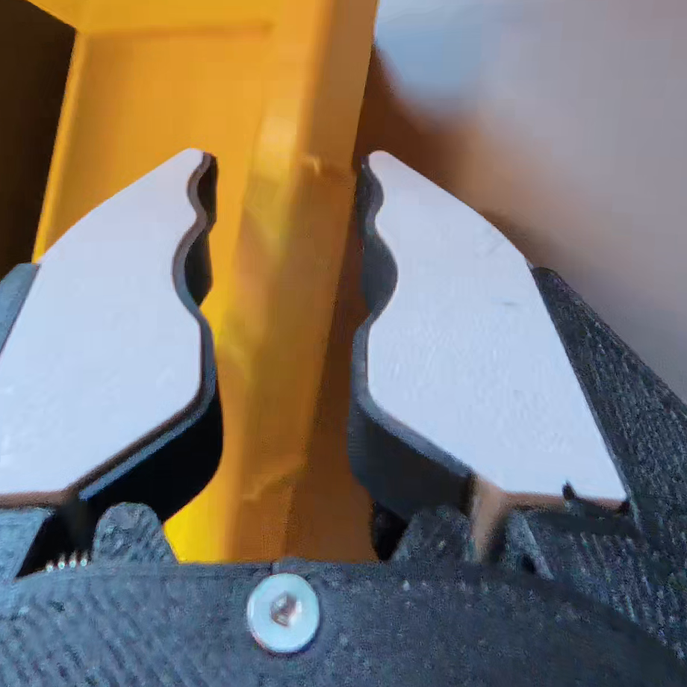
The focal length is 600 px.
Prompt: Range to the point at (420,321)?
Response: approximately 0.087 m

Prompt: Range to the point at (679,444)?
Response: approximately 0.077 m

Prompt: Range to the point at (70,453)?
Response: approximately 0.068 m

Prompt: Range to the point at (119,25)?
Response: approximately 0.200 m

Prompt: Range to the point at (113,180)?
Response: approximately 0.210 m

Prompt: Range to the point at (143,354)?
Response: approximately 0.079 m

